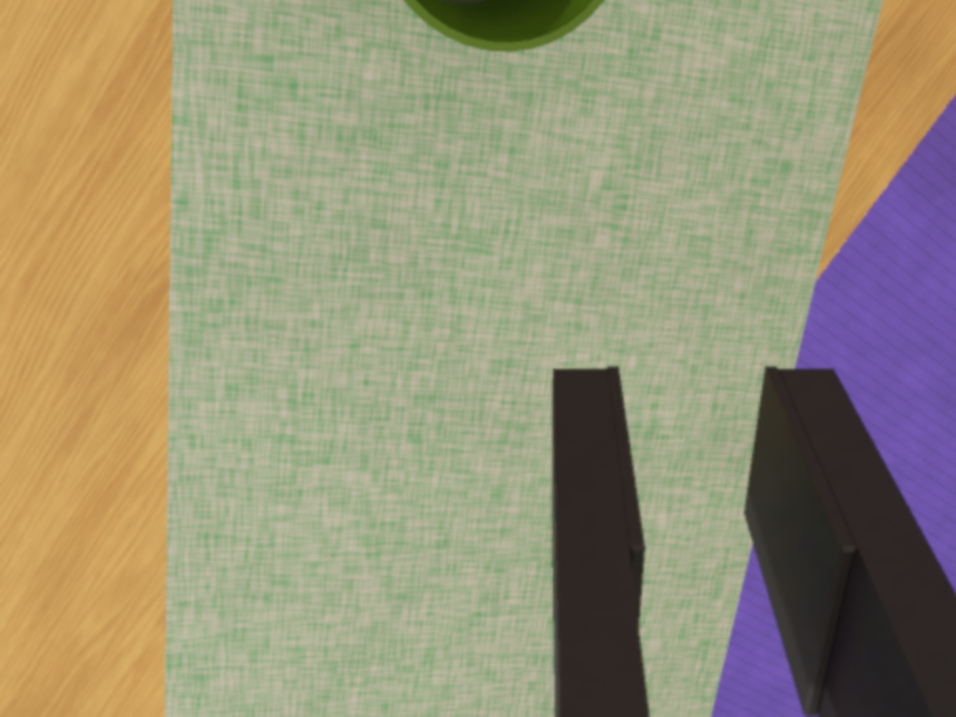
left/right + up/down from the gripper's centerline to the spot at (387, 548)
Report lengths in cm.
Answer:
10 cm to the left / 27 cm down
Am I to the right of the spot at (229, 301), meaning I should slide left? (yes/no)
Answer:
yes
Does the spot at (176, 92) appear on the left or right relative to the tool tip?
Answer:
left
